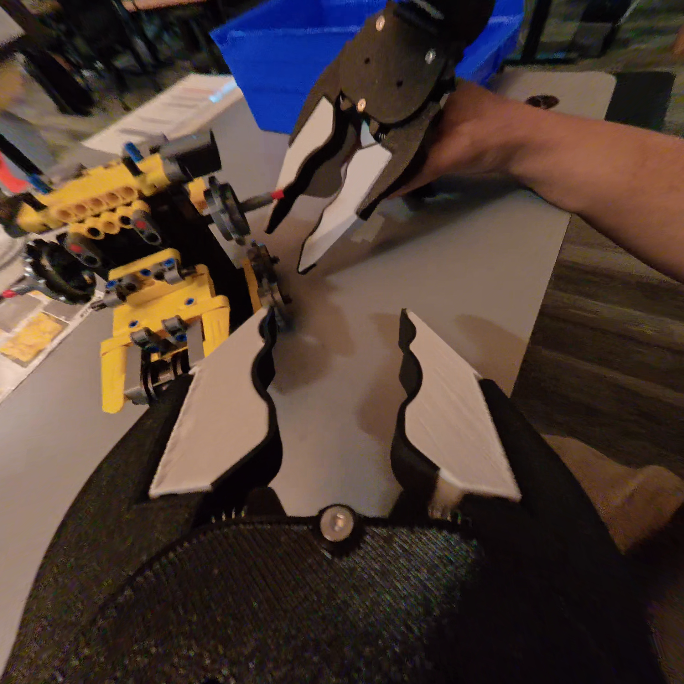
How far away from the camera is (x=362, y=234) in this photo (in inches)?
10.64

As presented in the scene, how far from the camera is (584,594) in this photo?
1.85 inches

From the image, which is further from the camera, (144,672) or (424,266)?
(424,266)

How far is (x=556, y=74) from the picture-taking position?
1.157 feet

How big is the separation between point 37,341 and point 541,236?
0.46 meters

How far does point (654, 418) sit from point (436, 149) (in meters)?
1.04

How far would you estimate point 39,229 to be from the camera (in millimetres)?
139

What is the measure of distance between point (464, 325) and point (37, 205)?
0.798 ft

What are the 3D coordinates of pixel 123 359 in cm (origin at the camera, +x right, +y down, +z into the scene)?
(-11.2, 0.9, 14.7)

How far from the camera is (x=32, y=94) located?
12.663ft

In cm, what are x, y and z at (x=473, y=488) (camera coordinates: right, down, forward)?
(2.8, 3.2, 6.2)

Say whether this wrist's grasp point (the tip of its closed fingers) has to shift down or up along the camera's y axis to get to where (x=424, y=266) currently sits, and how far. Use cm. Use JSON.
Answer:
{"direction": "up", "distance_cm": 4.8}

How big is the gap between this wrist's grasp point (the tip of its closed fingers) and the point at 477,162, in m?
0.18

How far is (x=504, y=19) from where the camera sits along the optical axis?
329 millimetres

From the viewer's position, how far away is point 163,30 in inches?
140.99

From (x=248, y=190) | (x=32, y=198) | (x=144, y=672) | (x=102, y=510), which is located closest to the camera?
(x=144, y=672)

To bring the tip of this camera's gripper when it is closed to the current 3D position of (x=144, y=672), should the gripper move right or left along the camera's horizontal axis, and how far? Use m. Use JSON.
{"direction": "left", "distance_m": 0.026}

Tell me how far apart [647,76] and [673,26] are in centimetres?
99.0

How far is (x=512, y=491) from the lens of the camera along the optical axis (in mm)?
61

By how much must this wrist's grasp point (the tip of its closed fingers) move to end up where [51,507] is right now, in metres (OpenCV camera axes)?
(-0.191, 0.123, 0.036)

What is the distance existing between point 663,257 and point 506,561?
0.29 metres

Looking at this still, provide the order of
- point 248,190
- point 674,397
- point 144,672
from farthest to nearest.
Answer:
point 674,397 > point 248,190 > point 144,672

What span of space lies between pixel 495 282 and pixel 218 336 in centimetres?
19.7

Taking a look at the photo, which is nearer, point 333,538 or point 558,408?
point 333,538

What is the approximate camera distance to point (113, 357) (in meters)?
0.15

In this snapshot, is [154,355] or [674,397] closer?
[154,355]

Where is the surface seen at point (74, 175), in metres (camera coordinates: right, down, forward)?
(-0.135, -0.084, 0.146)
